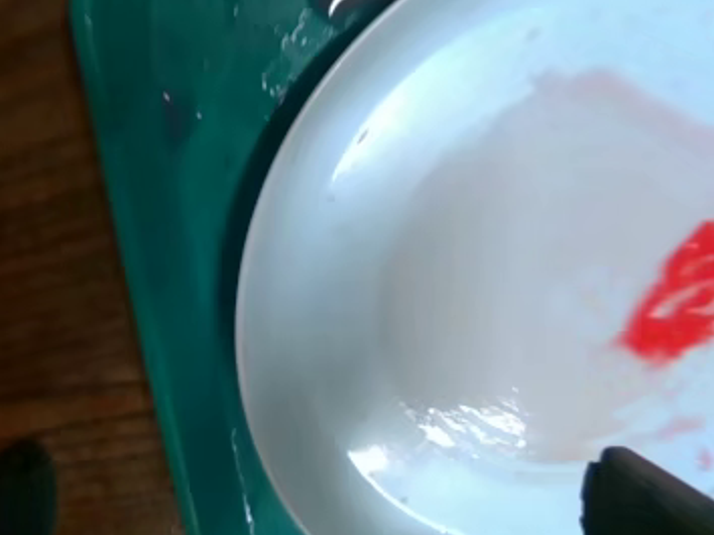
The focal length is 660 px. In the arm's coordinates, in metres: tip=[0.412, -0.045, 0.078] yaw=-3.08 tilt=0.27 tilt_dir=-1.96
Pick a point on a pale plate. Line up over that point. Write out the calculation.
Pale plate: pixel (648, 99)
Where the gripper would land: (284, 318)
Error right in the picture ≈ 0.094 m
Error up in the picture ≈ 0.054 m
Picture right, in the arm's axes = (cos(yaw), sin(yaw)) = (cos(-3.08), sin(-3.08)) = (-0.998, -0.062)
Picture up, in the arm's axes = (-sin(yaw), cos(yaw)) = (0.062, -0.998)
Move = error right · picture right + error up · picture up = 0.094 · (-0.998, -0.062) + 0.054 · (0.062, -0.998) = (-0.090, -0.060) m
New position = tip + move = (0.412, -0.045) + (-0.090, -0.060) = (0.322, -0.105) m
Length of the move = √((-0.090)² + (-0.060)²) = 0.108 m
Lined up already (within 0.02 m)? 0.108 ≥ 0.02, so no
